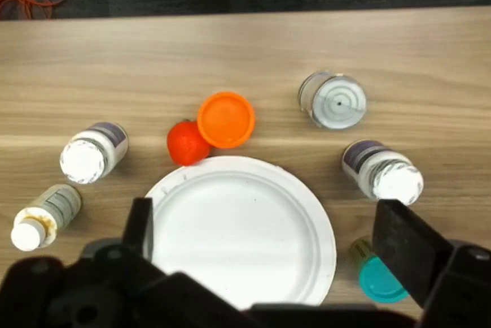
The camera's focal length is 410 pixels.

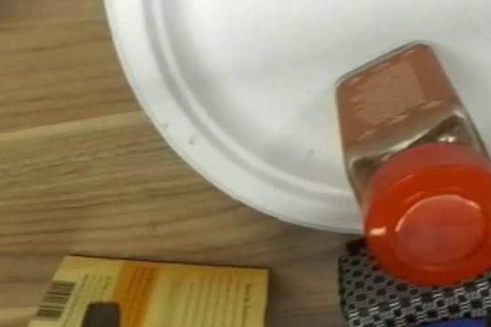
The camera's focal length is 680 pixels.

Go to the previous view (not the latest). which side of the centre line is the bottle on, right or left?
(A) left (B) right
(A)
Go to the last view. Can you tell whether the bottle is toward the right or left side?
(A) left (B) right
(B)
